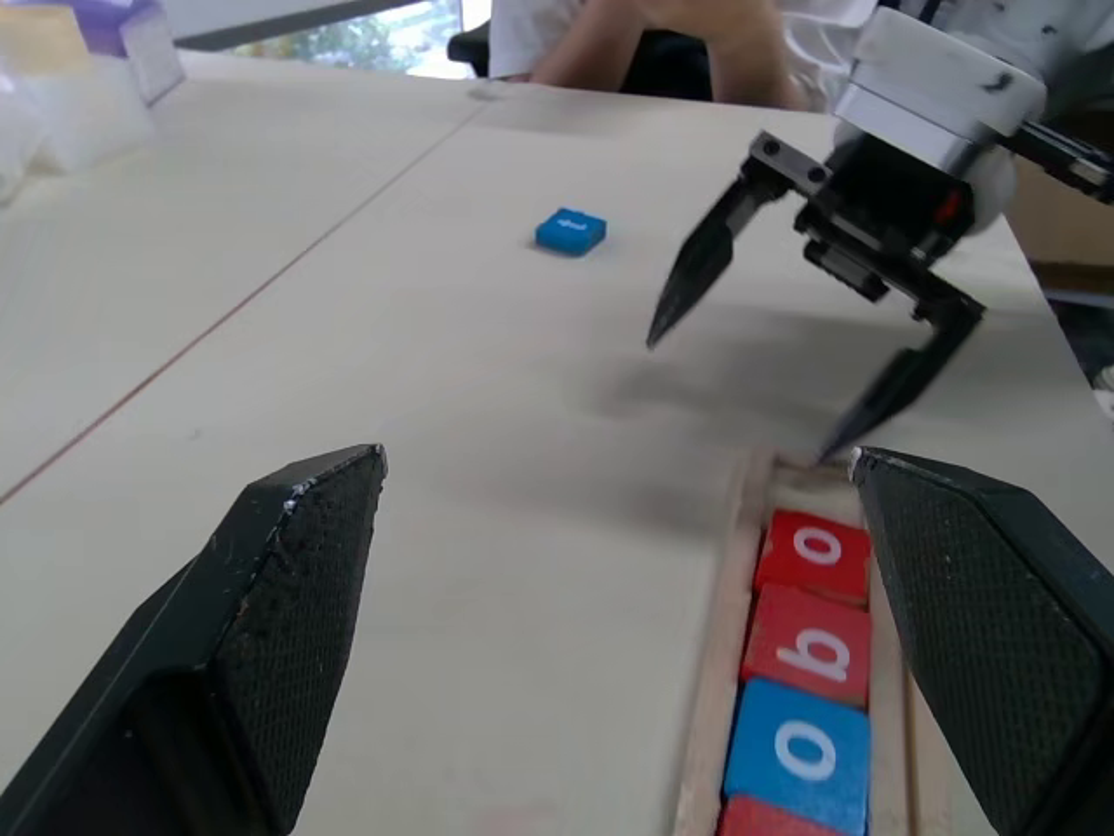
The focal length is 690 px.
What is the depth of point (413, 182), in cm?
45.3
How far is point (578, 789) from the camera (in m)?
0.164
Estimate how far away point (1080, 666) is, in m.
0.062
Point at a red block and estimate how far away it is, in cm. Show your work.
Location: (810, 643)
Edges: (752, 629), (869, 659)
Apparent size = sqrt((869 - 752)^2 + (659 - 629)^2) = 121 px
Actual size ≈ 3.1 cm
Depth = focal length * actual size / apparent size = 690 * 3.1 / 121 = 17.7 cm
